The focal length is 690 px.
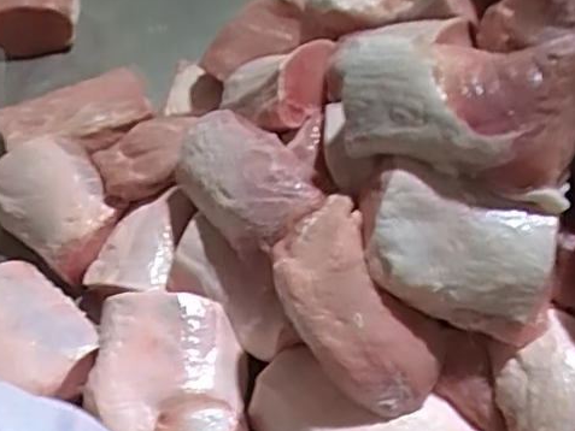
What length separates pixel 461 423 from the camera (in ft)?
1.894

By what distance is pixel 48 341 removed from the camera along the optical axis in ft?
2.096

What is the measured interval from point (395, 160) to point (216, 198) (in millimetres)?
180

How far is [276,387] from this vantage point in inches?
23.95

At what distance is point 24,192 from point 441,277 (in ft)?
1.509

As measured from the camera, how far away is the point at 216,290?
66.9 centimetres

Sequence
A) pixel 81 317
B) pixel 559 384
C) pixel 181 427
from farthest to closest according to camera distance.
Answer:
1. pixel 81 317
2. pixel 181 427
3. pixel 559 384

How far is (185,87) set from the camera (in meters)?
0.944

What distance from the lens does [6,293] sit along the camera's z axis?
2.246ft

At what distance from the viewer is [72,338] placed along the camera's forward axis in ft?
2.123

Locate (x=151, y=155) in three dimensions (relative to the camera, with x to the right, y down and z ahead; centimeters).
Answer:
(-14.7, -6.5, 75.4)

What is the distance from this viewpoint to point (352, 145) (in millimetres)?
608

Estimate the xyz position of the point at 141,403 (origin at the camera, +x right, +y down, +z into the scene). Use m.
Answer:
(-0.125, 0.162, 0.600)

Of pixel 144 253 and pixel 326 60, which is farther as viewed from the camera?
pixel 326 60

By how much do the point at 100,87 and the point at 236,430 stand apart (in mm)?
501

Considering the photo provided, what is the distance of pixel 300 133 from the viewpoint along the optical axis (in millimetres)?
732

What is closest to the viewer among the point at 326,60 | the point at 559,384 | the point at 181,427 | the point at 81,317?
the point at 559,384

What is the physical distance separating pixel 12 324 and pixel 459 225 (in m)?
0.413

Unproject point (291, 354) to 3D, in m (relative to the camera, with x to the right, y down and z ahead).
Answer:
(0.003, 0.123, 0.617)

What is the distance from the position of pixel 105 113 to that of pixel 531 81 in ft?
1.802

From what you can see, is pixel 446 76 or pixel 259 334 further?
pixel 259 334

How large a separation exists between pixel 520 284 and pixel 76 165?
48.5cm

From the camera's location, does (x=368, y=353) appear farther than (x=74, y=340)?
No
